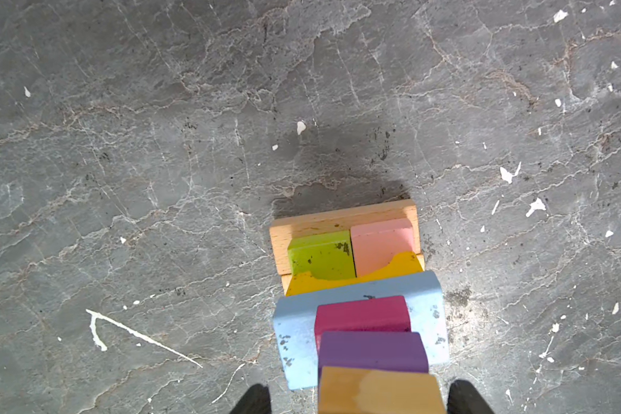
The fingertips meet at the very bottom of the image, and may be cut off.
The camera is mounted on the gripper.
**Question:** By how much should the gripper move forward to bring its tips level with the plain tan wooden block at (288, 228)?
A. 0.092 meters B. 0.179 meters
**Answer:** A

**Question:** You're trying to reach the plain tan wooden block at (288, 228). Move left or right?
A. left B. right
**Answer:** A

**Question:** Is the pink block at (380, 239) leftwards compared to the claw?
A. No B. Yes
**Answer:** A

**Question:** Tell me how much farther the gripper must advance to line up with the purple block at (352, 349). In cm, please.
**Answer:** 1.2 centimeters.

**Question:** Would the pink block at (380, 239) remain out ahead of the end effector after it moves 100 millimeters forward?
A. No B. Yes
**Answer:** A

